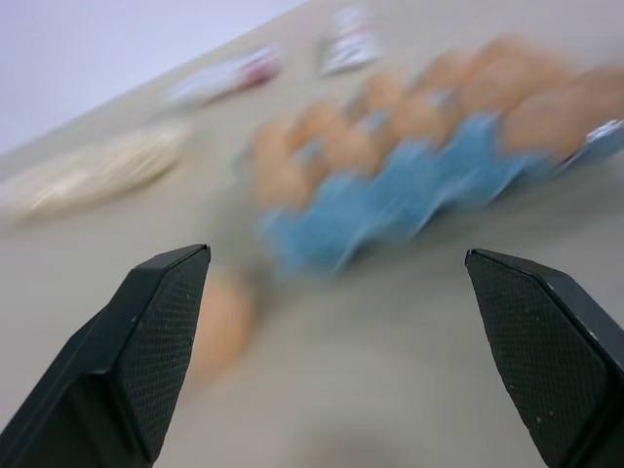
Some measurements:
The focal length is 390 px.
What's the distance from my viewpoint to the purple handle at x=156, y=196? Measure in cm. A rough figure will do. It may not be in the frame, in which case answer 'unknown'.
unknown
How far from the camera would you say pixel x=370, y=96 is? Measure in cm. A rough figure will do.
approximately 25 centimeters
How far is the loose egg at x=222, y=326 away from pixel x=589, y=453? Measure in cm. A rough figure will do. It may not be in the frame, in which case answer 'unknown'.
approximately 14 centimeters
